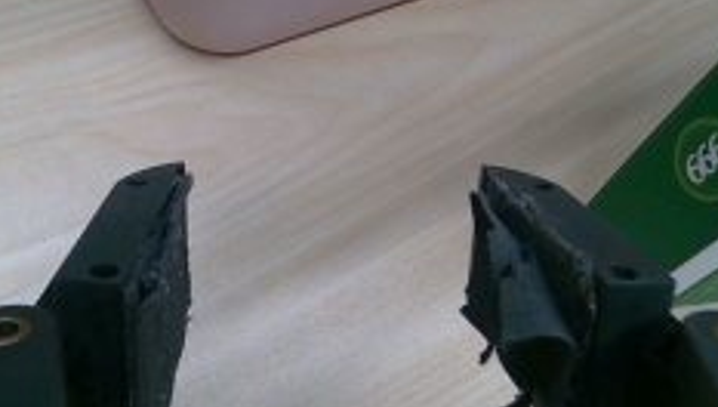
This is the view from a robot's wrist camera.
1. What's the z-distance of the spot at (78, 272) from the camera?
7.1 cm
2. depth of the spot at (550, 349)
7.9 cm
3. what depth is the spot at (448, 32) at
21.1 cm
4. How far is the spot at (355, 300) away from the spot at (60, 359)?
9.9 cm
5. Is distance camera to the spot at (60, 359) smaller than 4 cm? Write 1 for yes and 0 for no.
0
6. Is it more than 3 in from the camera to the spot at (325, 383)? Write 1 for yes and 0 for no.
1
